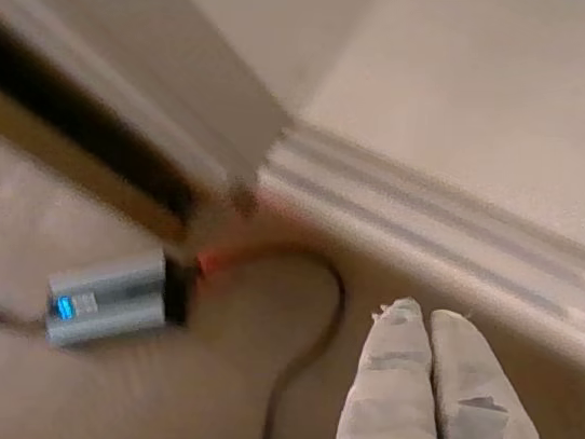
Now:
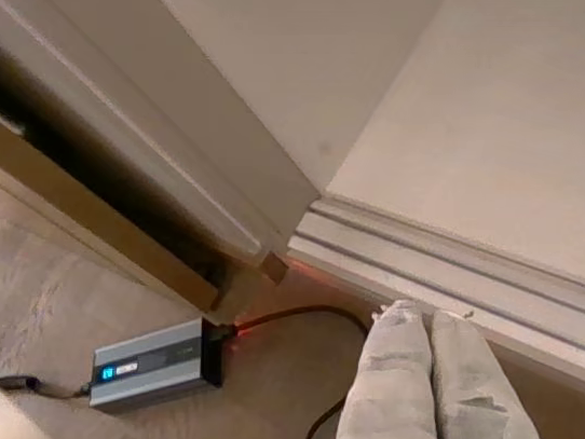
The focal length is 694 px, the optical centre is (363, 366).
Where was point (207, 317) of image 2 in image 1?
[170, 250]
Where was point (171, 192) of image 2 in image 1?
[128, 116]
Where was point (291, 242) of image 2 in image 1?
[262, 174]
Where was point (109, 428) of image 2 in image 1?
[67, 363]
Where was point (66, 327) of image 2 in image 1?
[19, 249]
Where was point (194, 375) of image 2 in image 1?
[157, 313]
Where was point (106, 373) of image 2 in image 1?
[62, 304]
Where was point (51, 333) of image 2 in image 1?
[3, 255]
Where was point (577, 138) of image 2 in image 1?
[579, 79]
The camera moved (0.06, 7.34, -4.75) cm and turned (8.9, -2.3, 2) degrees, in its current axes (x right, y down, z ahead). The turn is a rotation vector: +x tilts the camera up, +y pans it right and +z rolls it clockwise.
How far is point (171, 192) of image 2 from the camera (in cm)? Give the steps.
In image 1: (128, 116)
Lens distortion: small
Without the rotation = (128, 116) rotated by (-8.9, 2.3, -2) degrees = (161, 242)
Parallax in y = 242 - 192 = 50 px
Pixels from centre = 242 - 366 = -124 px
Depth = (focal length * move down - pixels from centre * move ahead) / parallax = (694 * 7.34 - (-124) * (-4.75)) / 50 = (5093.96 - 589) / 50 = 4504.96 / 50 = 90.1 cm
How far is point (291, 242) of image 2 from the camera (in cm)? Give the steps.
In image 1: (262, 174)
Lens distortion: small
Without the rotation = (262, 174) rotated by (-8.9, 2.3, -2) degrees = (288, 290)
Parallax in y = 290 - 242 = 48 px
Pixels from centre = 290 - 366 = -76 px
Depth = (focal length * move down - pixels from centre * move ahead) / parallax = (694 * 7.34 - (-76) * (-4.75)) / 48 = (5093.96 - 361) / 48 = 4732.96 / 48 = 98.6 cm
